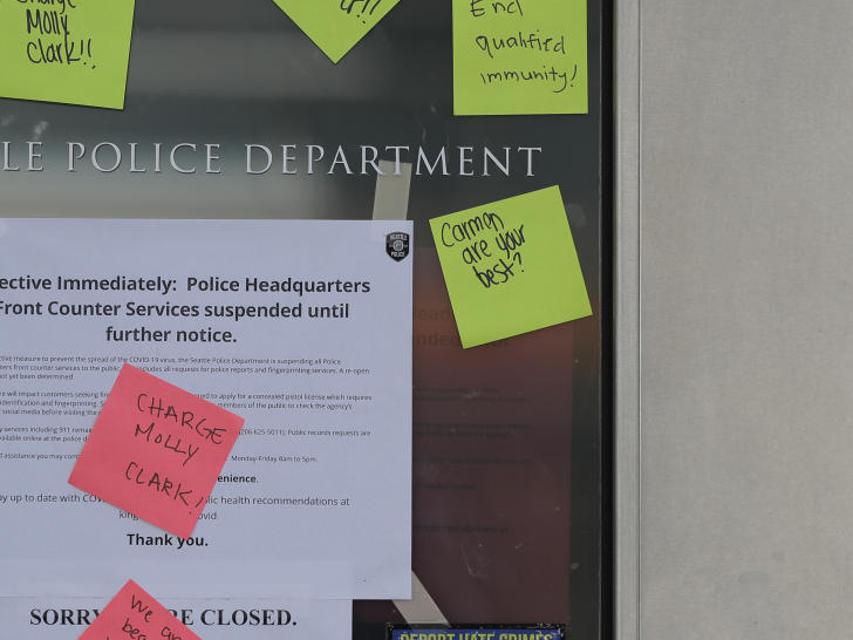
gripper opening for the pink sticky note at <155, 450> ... 0.077 m.
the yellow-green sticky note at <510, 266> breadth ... 0.085 m.
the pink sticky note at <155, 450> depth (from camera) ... 0.863 m.
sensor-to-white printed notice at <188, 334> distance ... 0.866 m.
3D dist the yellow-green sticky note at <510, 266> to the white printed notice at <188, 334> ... 0.189 m.
